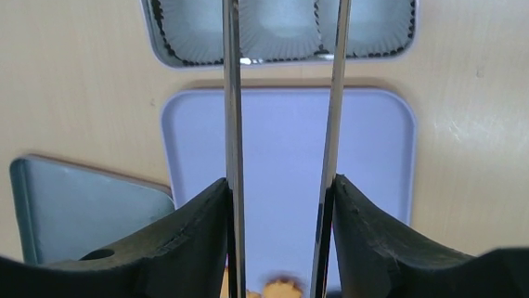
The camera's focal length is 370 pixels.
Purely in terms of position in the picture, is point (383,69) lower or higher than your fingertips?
higher
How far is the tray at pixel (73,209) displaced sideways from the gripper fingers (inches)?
left by 9.2 in
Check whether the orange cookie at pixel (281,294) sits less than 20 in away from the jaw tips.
yes
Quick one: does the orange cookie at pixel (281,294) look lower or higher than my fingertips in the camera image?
lower
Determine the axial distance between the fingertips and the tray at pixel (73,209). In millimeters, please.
112 mm
